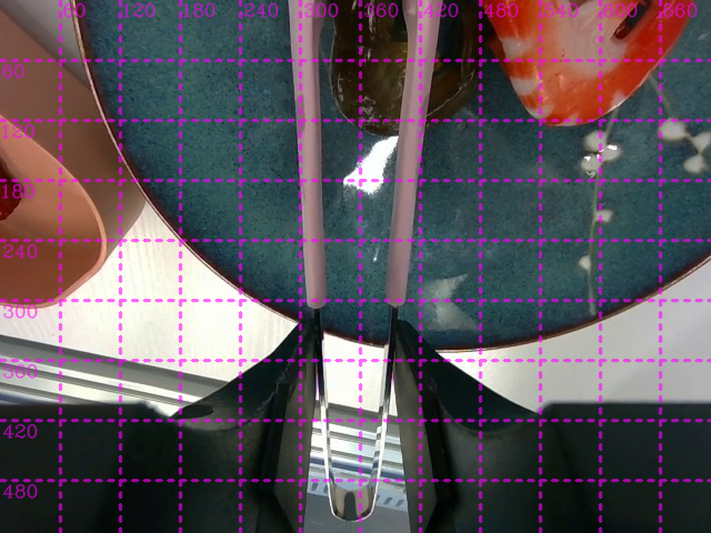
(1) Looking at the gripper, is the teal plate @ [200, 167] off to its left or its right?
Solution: left
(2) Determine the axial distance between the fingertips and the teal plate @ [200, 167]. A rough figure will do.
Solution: about 5 cm
